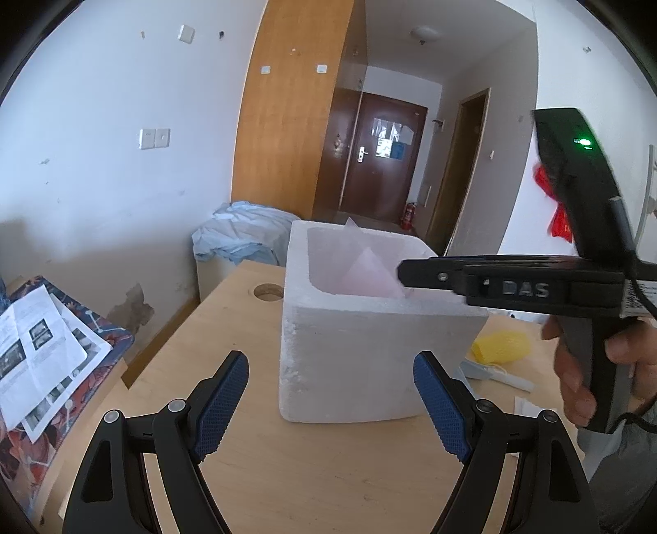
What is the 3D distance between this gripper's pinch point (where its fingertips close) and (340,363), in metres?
0.06

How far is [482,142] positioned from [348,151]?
1999 mm

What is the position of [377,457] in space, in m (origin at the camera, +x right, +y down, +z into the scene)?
(0.049, 0.178, 0.215)

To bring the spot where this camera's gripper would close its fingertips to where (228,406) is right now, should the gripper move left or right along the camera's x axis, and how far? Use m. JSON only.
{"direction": "left", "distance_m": 0.041}

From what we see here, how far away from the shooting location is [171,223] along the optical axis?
101.6 cm

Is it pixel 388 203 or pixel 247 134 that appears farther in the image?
pixel 388 203

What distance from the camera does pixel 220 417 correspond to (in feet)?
0.26

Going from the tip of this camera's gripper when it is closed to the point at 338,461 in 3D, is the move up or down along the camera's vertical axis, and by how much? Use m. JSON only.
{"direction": "down", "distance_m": 0.140}

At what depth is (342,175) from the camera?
10.413 feet

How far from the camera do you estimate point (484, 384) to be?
317mm

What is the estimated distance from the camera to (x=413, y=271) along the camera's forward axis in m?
0.15

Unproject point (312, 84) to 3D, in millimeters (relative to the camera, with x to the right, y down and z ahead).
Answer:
(-106, -1191, 1150)

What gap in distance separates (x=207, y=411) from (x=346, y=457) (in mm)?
201

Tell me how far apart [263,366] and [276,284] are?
0.20 metres

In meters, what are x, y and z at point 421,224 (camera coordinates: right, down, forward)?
(1.254, -0.836, 3.225)

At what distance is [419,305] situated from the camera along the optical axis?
17.7 cm

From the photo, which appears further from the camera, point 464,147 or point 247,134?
point 464,147

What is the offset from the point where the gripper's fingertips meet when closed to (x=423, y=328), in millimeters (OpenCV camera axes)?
(70, -2, 47)

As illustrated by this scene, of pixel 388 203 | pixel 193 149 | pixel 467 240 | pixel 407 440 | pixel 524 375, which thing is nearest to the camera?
pixel 407 440

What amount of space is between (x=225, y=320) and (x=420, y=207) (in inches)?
141.15

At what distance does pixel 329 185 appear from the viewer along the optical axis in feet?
6.78

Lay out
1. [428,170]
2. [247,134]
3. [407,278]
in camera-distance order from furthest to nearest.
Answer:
[428,170], [247,134], [407,278]

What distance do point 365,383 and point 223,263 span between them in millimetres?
1188

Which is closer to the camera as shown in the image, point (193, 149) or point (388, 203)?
point (193, 149)

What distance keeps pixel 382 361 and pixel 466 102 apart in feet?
9.91

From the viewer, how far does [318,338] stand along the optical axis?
172mm

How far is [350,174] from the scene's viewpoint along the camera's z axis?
367.6cm
